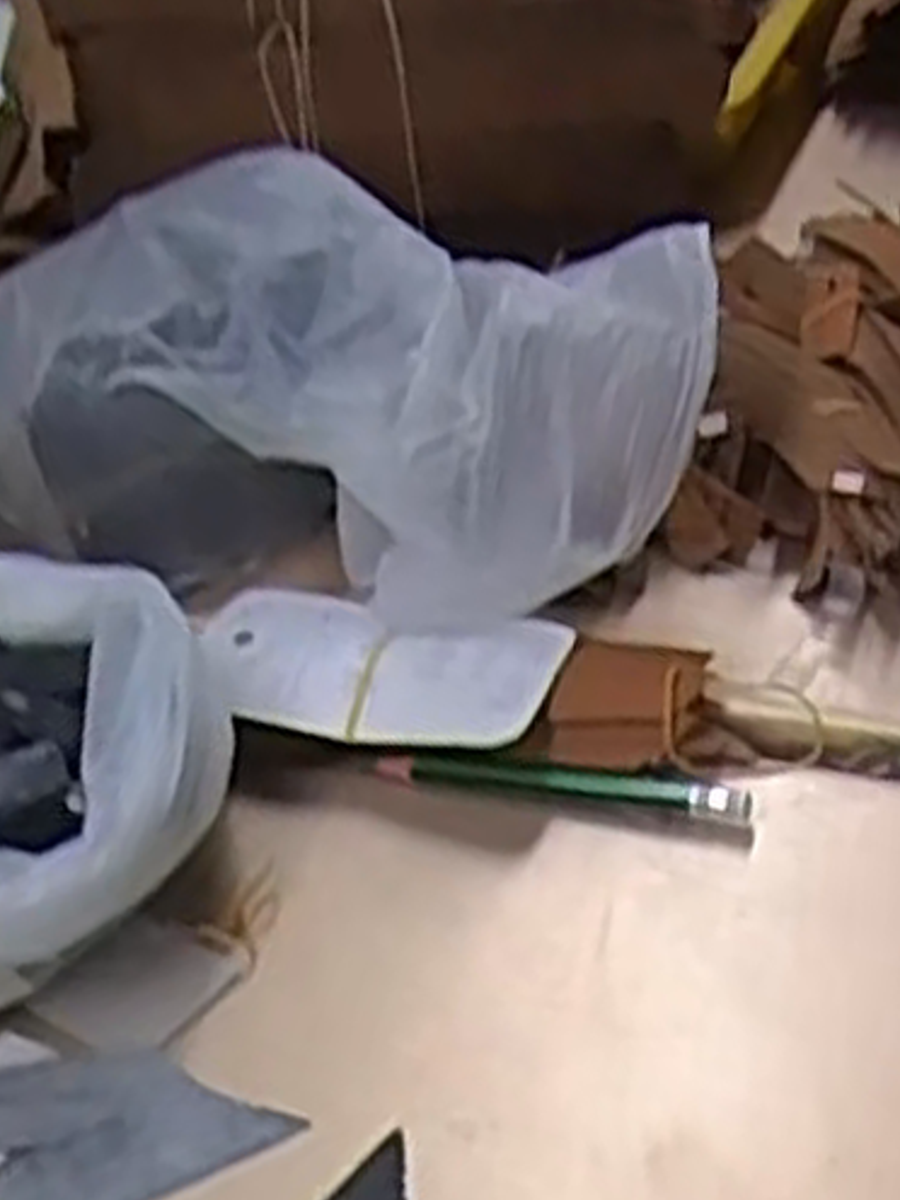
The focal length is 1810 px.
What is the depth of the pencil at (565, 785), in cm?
46.5
